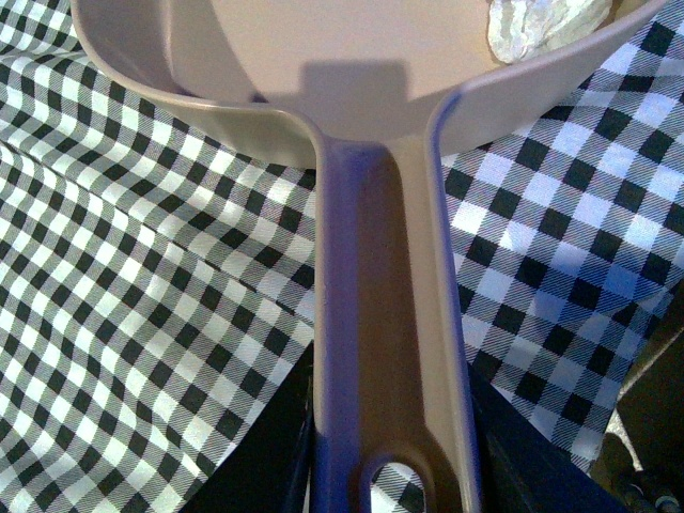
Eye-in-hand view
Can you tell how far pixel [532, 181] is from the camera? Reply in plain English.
Measured from the camera, pixel [532, 181] is 161 mm away.
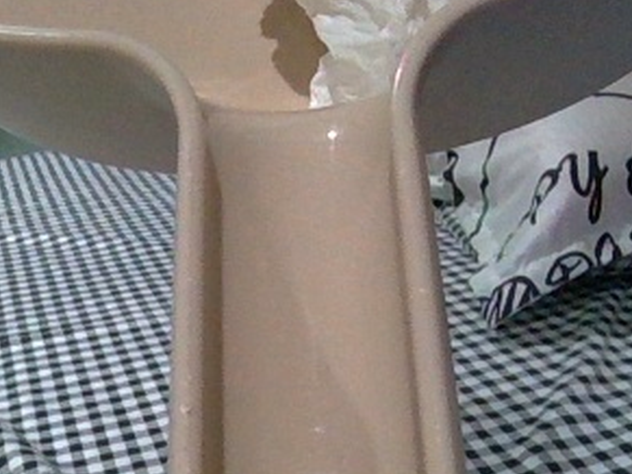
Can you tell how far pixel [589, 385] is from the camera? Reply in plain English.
Measured from the camera, pixel [589, 385] is 736 mm away.
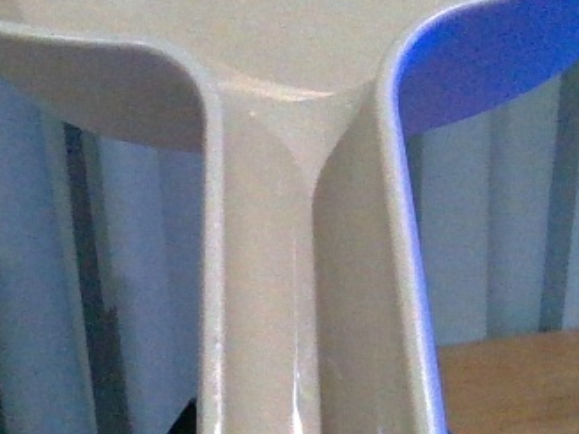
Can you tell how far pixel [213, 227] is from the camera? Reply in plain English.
Measured from the camera, pixel [213, 227] is 90 mm away.
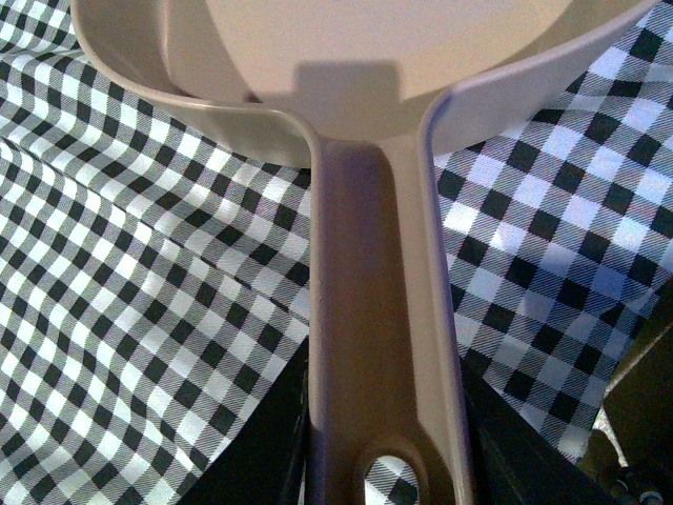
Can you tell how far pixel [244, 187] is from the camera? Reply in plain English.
Measured from the camera, pixel [244, 187] is 200 mm away.
